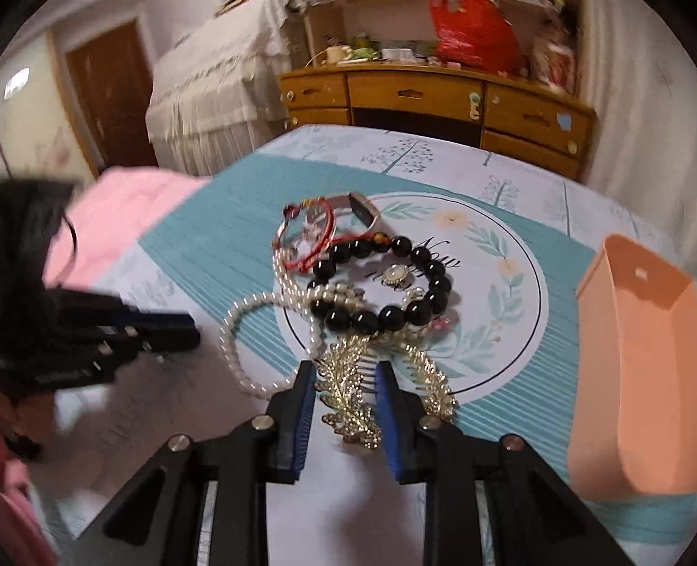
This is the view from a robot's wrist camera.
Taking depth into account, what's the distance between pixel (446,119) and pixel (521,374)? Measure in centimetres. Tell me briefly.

Straight line: 90.2 centimeters.

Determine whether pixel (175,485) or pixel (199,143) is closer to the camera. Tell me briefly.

Pixel (175,485) is nearer the lens.

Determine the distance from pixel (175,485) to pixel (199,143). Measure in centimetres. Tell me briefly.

roughly 180.2 centimeters

